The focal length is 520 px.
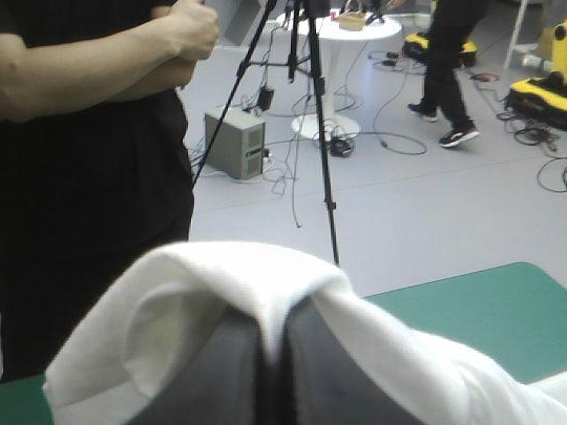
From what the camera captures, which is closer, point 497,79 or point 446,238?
point 446,238

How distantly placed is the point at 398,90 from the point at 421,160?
1043mm

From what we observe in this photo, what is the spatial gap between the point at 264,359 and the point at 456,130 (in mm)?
3327

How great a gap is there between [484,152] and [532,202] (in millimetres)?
535

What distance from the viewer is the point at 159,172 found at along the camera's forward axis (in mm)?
906

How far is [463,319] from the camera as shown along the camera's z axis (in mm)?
903

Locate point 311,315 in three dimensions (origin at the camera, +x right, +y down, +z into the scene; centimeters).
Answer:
(0.5, 2.0, 10.0)

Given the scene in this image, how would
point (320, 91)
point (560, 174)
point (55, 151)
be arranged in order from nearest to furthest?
point (55, 151)
point (320, 91)
point (560, 174)

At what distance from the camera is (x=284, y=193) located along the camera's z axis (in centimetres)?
255.3

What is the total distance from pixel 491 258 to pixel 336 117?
1.37m

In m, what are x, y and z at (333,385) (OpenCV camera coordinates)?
(0.007, 0.025, 0.078)

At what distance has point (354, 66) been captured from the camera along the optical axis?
419.2cm

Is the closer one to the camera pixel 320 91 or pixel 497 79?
pixel 320 91

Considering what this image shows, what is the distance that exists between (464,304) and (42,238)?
73.3cm

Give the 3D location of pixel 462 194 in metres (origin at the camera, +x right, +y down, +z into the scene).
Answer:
(0.900, -0.092, 2.650)

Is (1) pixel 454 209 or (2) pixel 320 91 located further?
(1) pixel 454 209

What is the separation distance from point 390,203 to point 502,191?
612 millimetres

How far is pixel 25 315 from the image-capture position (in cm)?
96.9

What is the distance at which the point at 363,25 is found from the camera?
2.55 m

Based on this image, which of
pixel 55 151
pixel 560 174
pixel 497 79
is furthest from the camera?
pixel 497 79

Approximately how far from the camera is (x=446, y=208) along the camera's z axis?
252.8 centimetres

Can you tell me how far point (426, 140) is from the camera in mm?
3160

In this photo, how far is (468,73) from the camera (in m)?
4.15
